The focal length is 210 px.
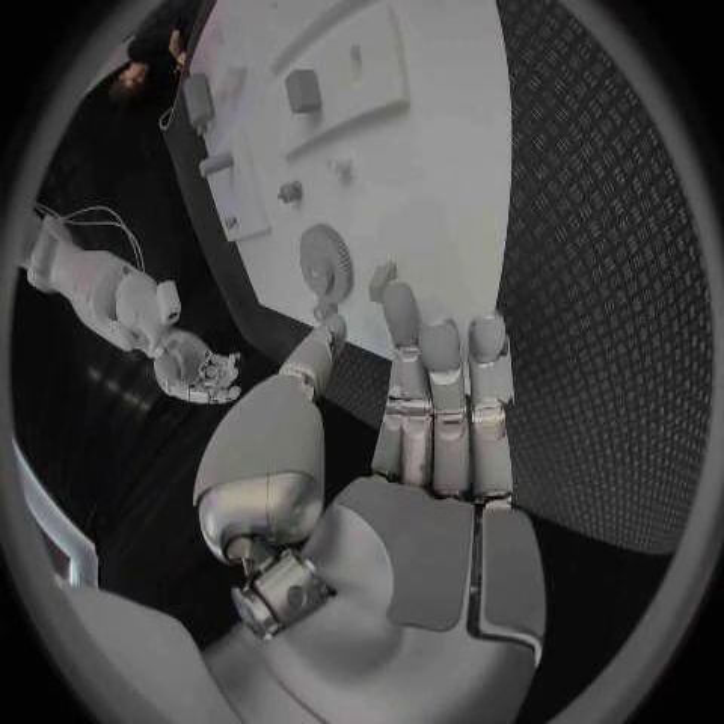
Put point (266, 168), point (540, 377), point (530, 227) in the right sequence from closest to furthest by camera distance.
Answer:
1. point (530, 227)
2. point (540, 377)
3. point (266, 168)

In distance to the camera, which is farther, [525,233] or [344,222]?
[344,222]

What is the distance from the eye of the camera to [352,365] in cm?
27.0

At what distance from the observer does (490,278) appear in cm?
10.4

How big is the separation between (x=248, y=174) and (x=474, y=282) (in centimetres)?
23.2

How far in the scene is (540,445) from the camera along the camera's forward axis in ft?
0.453

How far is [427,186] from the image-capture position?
0.098 meters

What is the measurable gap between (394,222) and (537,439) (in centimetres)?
18.5

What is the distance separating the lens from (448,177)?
8.9 centimetres

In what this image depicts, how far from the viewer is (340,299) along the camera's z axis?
0.615 ft

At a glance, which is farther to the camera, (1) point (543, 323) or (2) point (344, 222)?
(2) point (344, 222)

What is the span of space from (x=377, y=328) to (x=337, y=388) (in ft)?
0.592

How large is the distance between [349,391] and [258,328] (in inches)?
12.38

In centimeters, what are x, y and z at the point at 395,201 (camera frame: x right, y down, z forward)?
(1.9, -8.1, 11.4)

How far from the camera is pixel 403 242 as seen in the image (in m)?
0.128

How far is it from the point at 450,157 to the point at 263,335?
512mm

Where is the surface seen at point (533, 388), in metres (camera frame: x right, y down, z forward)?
(0.123, 0.016, 0.122)

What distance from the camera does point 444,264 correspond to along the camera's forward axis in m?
0.119

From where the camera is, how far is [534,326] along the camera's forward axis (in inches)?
4.01

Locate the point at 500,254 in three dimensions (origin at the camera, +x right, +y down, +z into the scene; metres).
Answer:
(0.074, -0.048, 0.094)

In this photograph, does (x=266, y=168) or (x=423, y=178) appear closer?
(x=423, y=178)

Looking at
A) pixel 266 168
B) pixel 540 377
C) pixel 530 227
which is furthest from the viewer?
pixel 266 168

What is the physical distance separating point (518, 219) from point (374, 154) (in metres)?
0.089
